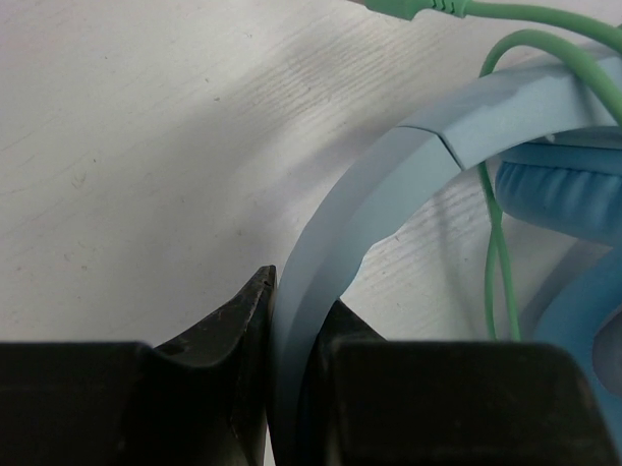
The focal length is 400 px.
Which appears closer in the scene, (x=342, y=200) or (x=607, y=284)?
(x=342, y=200)

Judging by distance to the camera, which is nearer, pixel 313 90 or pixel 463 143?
pixel 463 143

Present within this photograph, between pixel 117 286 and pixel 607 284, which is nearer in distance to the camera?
pixel 607 284

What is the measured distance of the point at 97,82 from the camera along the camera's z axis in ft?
0.494

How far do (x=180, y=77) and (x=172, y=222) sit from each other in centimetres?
5.8

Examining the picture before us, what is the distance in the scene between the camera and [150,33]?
0.491 feet

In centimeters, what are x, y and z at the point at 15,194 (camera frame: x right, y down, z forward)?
(-11.6, -1.5, 15.5)

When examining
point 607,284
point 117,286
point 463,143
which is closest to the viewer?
point 463,143

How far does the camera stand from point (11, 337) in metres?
0.167

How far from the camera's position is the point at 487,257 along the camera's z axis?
195 millimetres

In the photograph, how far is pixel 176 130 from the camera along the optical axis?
0.159 metres

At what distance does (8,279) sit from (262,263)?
104mm

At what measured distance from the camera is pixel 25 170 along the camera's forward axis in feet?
0.503

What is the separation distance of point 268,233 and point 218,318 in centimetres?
8.2

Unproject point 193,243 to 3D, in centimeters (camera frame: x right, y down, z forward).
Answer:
(-5.0, 0.5, 17.0)

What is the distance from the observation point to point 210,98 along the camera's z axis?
158 mm

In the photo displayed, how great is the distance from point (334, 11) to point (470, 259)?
12.7cm

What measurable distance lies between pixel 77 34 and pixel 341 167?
11.3 cm

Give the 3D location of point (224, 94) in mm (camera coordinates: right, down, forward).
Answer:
(-35, -55, 159)

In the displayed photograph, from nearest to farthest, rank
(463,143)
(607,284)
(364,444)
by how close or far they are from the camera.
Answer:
1. (364,444)
2. (463,143)
3. (607,284)

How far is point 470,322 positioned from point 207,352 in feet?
0.542

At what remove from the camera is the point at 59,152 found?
0.505ft

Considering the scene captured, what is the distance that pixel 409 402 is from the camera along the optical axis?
0.031 m
